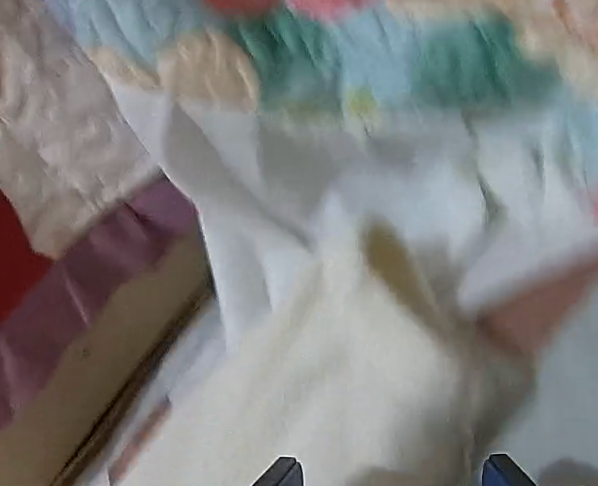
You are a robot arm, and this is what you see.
farther from camera (the point at 326,51 vs the point at 39,288): the point at 39,288
Distance (the point at 173,222, the point at 222,82): 11.8 centimeters
shallower of the point at 222,82 and the point at 510,323: the point at 510,323
measured distance the point at 39,288 to the point at 510,323: 27.3 centimeters
camera depth of the point at 134,295: 37.2 centimeters
measured depth of the point at 173,222: 35.9 centimeters
